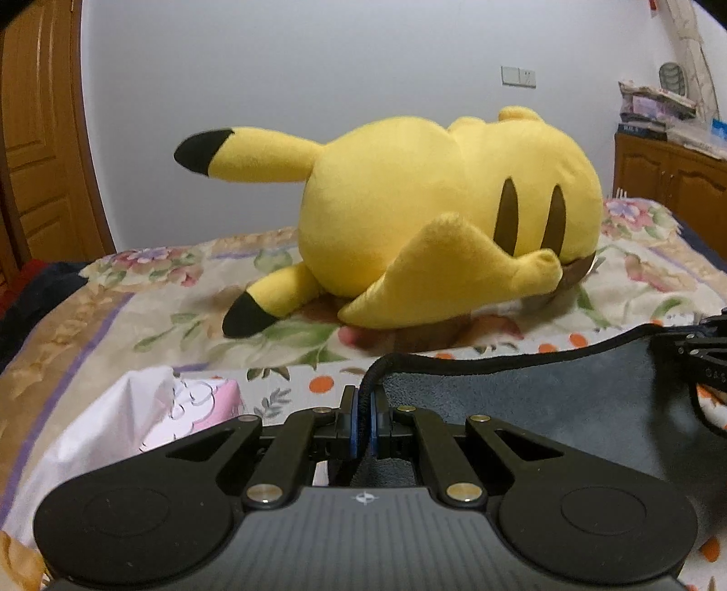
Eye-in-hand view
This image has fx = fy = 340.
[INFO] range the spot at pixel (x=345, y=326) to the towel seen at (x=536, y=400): 22.0 centimeters
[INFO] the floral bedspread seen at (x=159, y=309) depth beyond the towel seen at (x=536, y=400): 23.9 centimeters
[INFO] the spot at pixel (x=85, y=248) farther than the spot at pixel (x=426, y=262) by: 83.9 centimeters
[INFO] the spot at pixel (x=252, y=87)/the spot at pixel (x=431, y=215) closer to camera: the spot at pixel (x=431, y=215)
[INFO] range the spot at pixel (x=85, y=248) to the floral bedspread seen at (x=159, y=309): 119.2 centimeters
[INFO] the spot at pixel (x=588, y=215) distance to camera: 32.0 centimeters
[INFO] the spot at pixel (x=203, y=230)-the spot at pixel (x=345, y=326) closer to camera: the spot at pixel (x=345, y=326)
